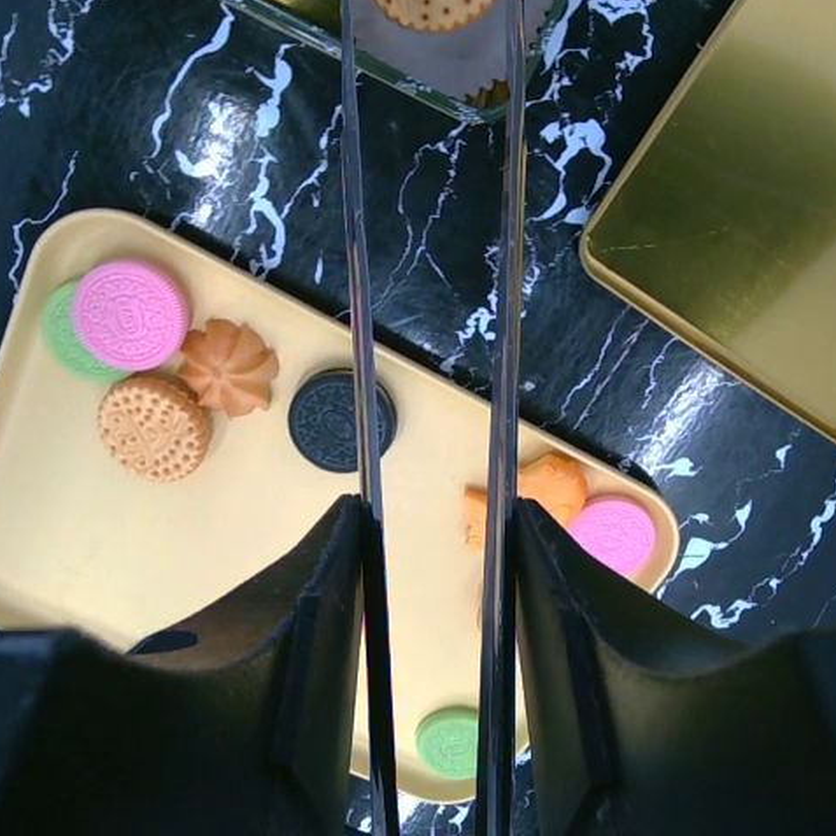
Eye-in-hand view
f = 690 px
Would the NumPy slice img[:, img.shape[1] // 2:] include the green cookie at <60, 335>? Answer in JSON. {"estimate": "no"}
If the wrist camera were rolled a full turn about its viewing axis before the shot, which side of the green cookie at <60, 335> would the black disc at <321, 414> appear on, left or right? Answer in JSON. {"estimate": "right"}
